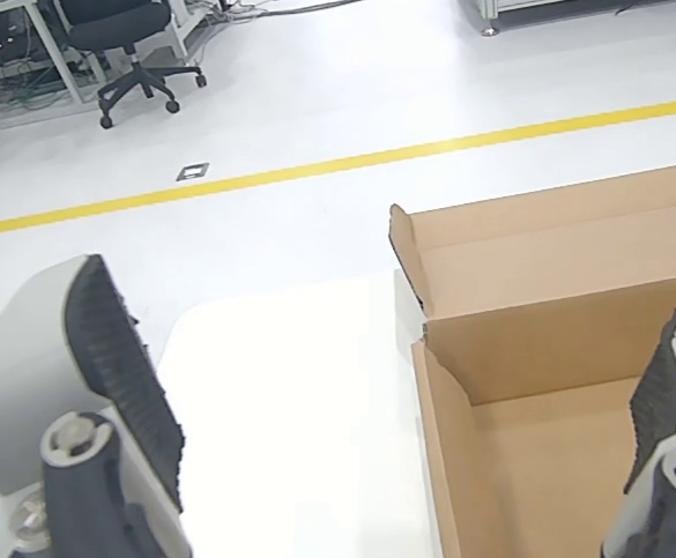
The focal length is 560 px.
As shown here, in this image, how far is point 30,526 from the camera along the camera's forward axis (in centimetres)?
8.3

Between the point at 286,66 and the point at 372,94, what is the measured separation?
2.488 feet

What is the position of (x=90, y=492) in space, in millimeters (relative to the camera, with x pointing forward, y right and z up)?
(78, -34, -30)

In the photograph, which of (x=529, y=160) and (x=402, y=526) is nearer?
(x=402, y=526)

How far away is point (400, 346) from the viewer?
438 millimetres

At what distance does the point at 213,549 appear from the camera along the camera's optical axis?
335 mm

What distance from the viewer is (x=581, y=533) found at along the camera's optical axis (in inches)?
10.86

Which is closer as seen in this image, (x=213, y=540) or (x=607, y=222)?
(x=213, y=540)

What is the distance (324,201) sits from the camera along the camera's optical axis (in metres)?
1.958

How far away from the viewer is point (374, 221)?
71.16 inches

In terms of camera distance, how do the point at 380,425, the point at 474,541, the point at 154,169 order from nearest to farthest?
the point at 474,541
the point at 380,425
the point at 154,169

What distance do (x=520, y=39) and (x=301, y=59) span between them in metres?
1.200

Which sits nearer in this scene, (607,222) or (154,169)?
(607,222)

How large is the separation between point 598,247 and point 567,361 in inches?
4.91

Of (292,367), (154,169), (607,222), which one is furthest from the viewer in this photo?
(154,169)

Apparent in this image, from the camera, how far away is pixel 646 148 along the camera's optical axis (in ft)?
5.818

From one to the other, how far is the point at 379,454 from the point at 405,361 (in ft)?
0.279

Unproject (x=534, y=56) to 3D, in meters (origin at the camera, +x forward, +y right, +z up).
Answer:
(2.528, 0.923, 1.052)

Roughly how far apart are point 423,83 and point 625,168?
113.4cm

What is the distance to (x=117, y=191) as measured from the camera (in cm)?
239.5

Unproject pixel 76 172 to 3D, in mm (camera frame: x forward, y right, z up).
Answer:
(2633, -1204, 491)

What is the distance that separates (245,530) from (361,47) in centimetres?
309.7

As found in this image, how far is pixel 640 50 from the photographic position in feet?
7.706
